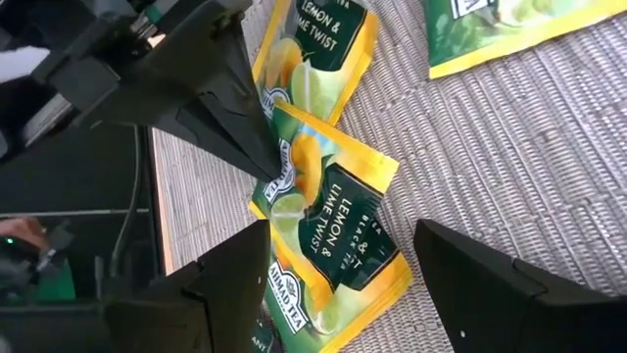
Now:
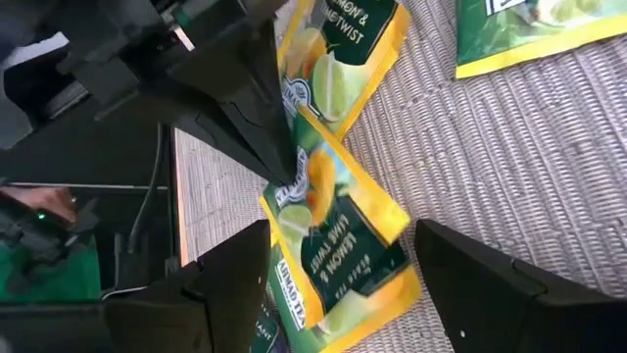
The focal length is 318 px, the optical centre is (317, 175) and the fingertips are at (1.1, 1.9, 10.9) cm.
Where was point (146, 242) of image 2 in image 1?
[129, 264]
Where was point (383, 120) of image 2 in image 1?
[364, 123]
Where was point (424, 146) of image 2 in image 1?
[405, 145]
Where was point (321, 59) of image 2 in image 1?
[298, 67]
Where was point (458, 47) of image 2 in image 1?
[429, 50]
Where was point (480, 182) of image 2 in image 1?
[460, 175]
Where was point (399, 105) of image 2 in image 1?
[378, 108]
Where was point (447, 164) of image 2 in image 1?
[427, 160]
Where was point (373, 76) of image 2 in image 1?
[350, 80]
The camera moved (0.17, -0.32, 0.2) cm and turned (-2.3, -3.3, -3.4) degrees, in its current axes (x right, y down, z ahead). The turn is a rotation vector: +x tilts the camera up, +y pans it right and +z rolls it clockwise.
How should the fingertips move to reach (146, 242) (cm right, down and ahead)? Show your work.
Match in image 1: (129, 264)
Lens distortion: small
Corrected for the turn = (129, 264) rotated by (2.3, 3.3, 3.4) degrees = (150, 238)
Shift in x = 150 - 146 = 4 px, too small to triangulate
Estimated depth ≈ 24.9 cm
Right of the camera = (x - centre x) * depth / focal length = (146 - 317) * 24.9 / 318 = -13.4 cm
Down from the camera = (y - centre y) * depth / focal length = (242 - 175) * 24.9 / 318 = 5.2 cm
Offset = (right, down, depth) - fingertips = (-13.4, 5.2, 24.9) - (1.1, 1.9, 10.9) = (-14.5, 3.3, 14.0) cm
Would closing now pinch that exact spot? no
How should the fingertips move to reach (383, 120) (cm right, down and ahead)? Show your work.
Match in image 1: (364, 123)
Lens distortion: small
Corrected for the turn = (364, 123) rotated by (2.3, 3.3, 3.4) degrees = (387, 113)
Shift in y = 113 - 120 = -7 px, too small to triangulate
Estimated depth ≈ 11.7 cm
Right of the camera = (x - centre x) * depth / focal length = (383 - 317) * 11.7 / 318 = 2.4 cm
Down from the camera = (y - centre y) * depth / focal length = (120 - 175) * 11.7 / 318 = -2.0 cm
Offset = (right, down, depth) - fingertips = (2.4, -2.0, 11.7) - (1.1, 1.9, 10.9) = (1.3, -3.9, 0.8) cm
Would closing now pinch that exact spot? no
